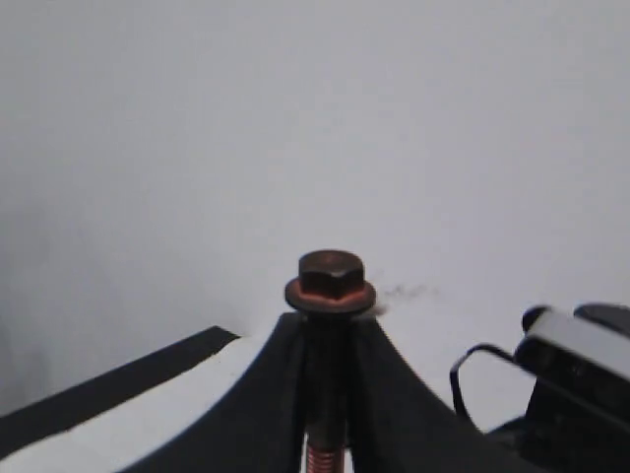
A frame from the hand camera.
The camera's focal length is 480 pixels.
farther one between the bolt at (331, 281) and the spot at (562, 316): the spot at (562, 316)
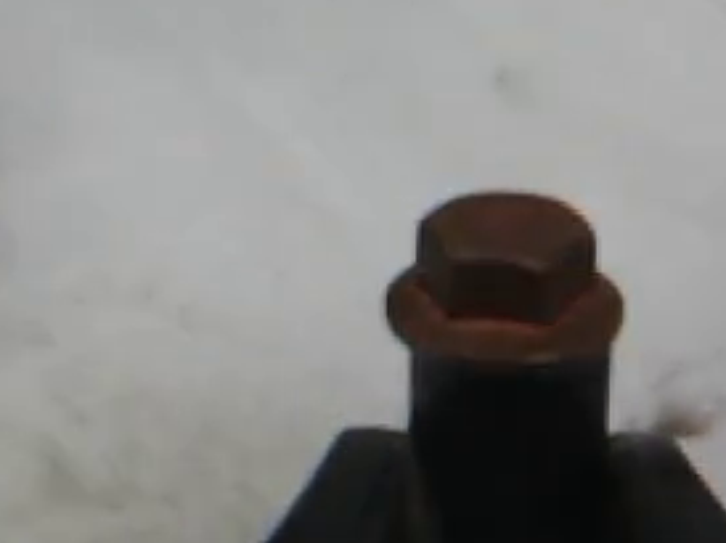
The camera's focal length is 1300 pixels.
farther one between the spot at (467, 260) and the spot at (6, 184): the spot at (6, 184)
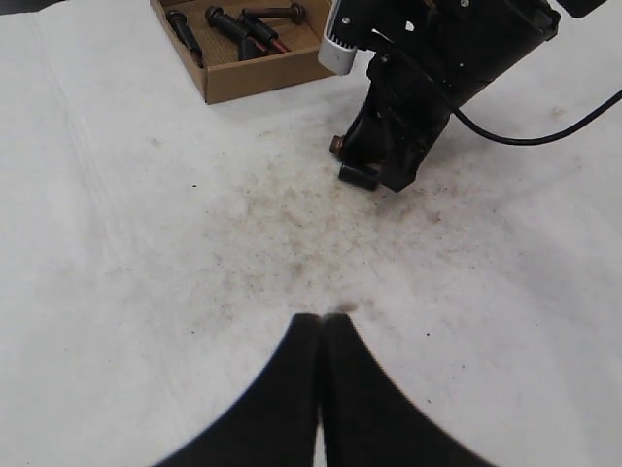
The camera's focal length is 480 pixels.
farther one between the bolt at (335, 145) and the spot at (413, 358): the bolt at (335, 145)
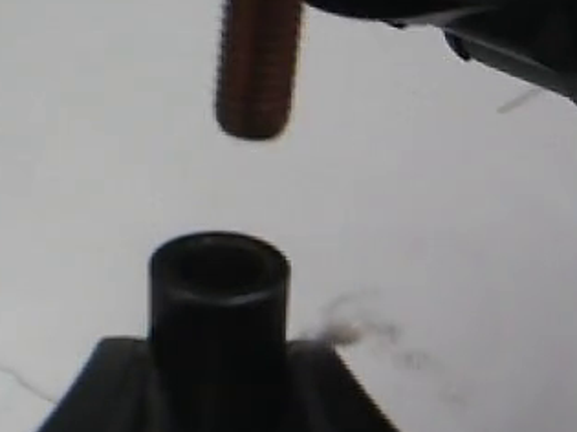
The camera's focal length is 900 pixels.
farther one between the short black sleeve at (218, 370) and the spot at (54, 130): the spot at (54, 130)
